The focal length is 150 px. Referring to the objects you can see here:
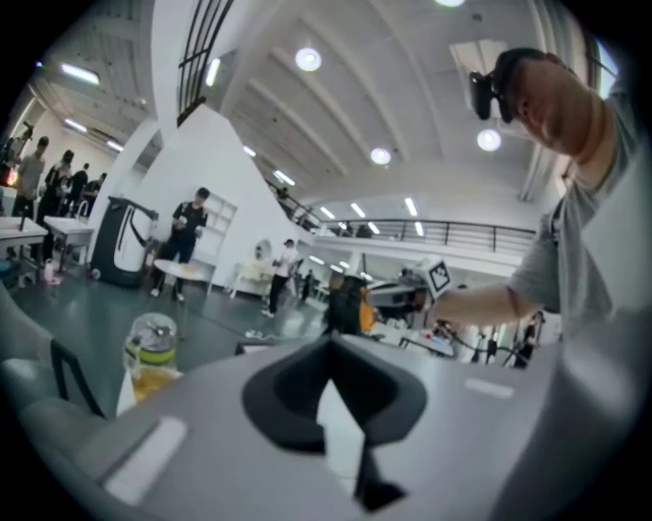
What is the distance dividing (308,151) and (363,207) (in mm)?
3777

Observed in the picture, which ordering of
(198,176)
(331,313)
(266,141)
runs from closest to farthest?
(331,313) < (198,176) < (266,141)

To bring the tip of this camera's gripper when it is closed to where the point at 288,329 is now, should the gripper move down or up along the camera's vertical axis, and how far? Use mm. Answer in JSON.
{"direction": "down", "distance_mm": 1183}

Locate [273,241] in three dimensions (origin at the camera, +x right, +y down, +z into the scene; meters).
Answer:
(-1.368, -0.473, 3.747)

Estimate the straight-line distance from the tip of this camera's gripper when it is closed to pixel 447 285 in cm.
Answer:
28.6

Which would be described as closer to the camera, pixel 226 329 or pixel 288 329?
pixel 226 329

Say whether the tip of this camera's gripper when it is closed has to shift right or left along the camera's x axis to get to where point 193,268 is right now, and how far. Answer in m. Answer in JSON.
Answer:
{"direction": "left", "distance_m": 1.408}

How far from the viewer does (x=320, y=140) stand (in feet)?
16.78

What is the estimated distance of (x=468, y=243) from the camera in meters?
3.05

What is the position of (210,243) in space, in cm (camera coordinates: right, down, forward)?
(-237.6, -33.7, 266.4)

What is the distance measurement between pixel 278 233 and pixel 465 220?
5.03 m

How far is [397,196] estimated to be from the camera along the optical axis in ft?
19.12

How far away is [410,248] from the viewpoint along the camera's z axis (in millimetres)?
3823

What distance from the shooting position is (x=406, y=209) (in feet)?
20.76

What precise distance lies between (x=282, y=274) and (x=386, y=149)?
5.56 m

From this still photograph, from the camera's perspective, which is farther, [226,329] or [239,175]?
[239,175]

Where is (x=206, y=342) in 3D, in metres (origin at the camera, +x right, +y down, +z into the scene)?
(-1.229, 0.836, 1.205)

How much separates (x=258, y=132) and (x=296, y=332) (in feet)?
25.28

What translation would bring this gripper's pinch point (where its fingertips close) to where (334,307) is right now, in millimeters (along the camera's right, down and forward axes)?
(66, 441, 1437)

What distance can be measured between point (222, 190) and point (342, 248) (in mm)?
4003

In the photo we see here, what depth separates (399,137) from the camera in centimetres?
387.0

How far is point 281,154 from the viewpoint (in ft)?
20.49

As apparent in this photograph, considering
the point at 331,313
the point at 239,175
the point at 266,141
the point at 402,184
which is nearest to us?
the point at 331,313

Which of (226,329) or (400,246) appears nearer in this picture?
(226,329)

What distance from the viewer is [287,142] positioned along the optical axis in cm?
553.5

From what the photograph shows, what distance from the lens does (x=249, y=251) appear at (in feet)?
10.84

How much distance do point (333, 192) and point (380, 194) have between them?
2.46 metres
